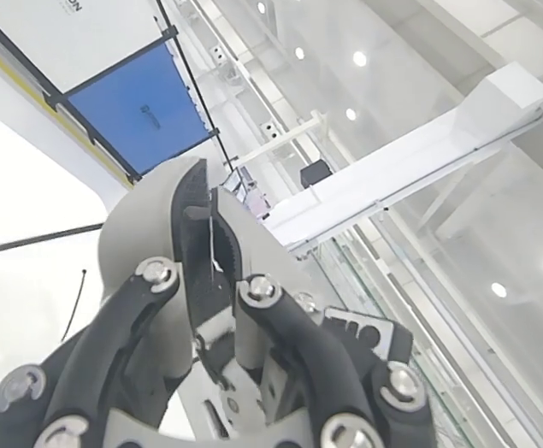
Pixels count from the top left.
As far as I can tell, the spot at pixel 85,291 is 0.49m from the camera.
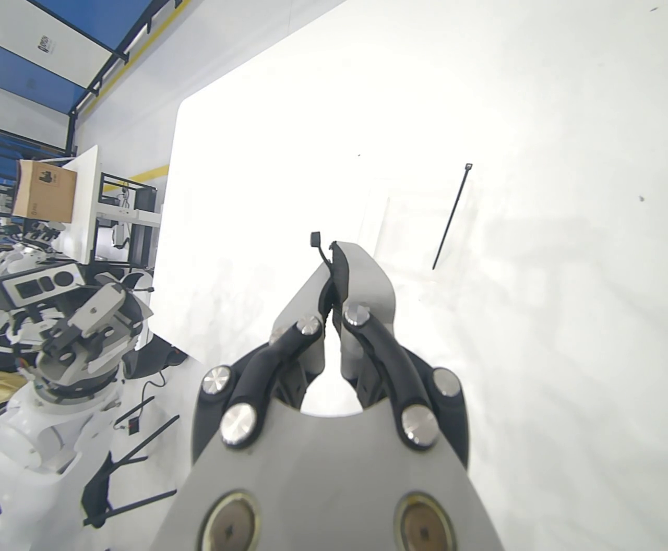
As far as I can tell, the spot at pixel 163,422 is 1.73m from the camera.
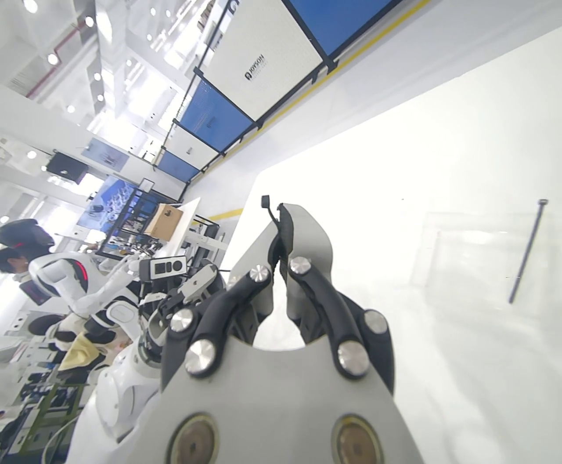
As far as I can tell, the spot at pixel 503,206 is 0.23m from the camera.
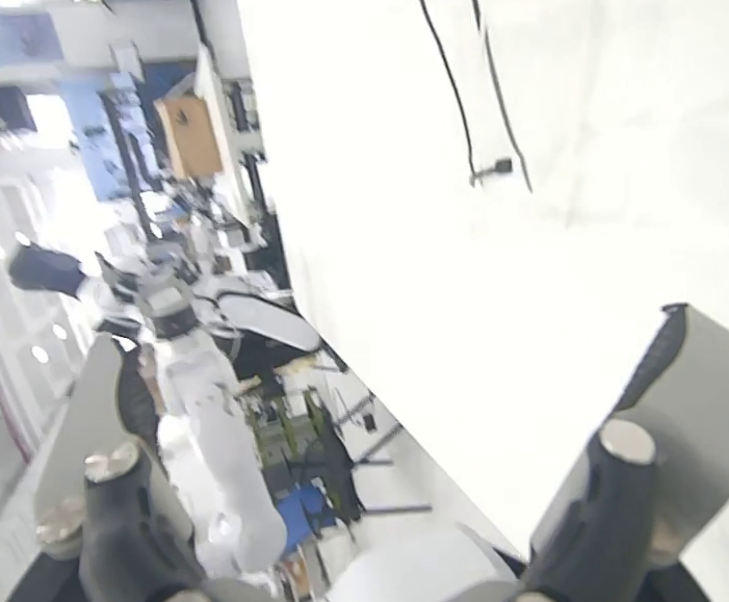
As far as I can tell, the spot at pixel 347,324 is 0.59m from the camera.
